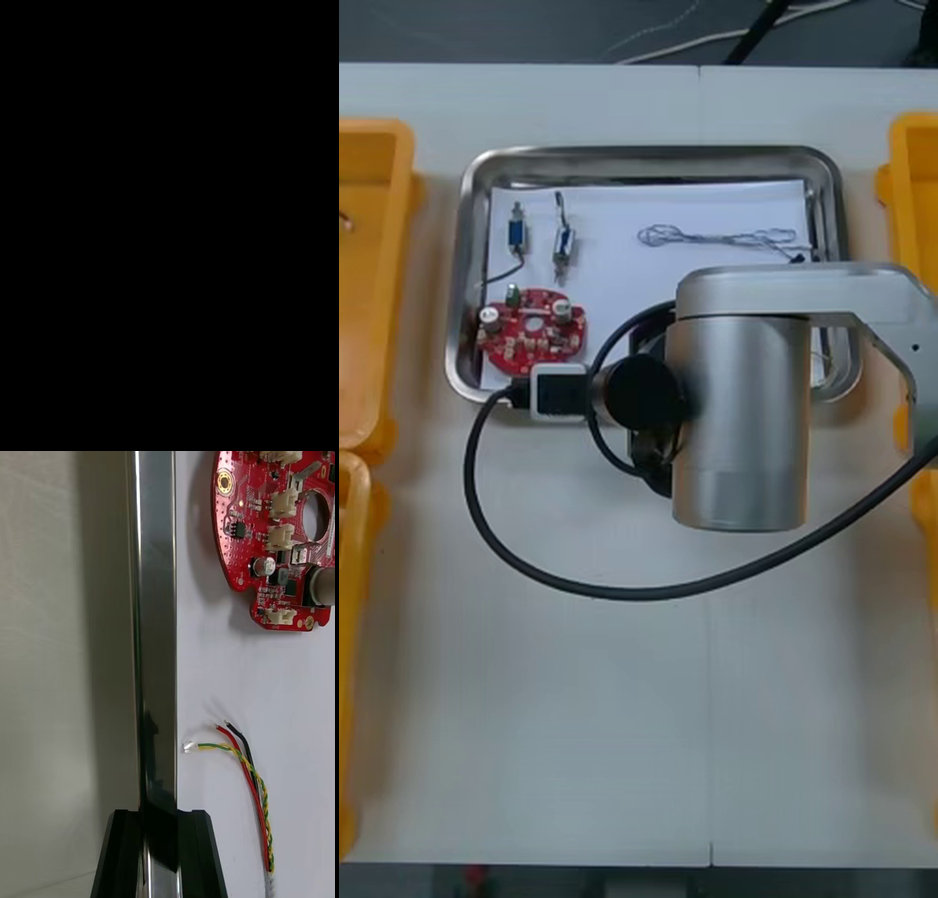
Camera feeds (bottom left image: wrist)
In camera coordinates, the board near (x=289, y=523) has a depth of 13cm.
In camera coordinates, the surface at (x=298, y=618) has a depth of 15cm.
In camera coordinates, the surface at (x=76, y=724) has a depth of 11cm.
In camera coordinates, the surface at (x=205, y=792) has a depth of 15cm.
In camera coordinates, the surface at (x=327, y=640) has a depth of 16cm.
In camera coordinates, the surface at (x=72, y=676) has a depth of 11cm.
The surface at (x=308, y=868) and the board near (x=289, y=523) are 21cm apart.
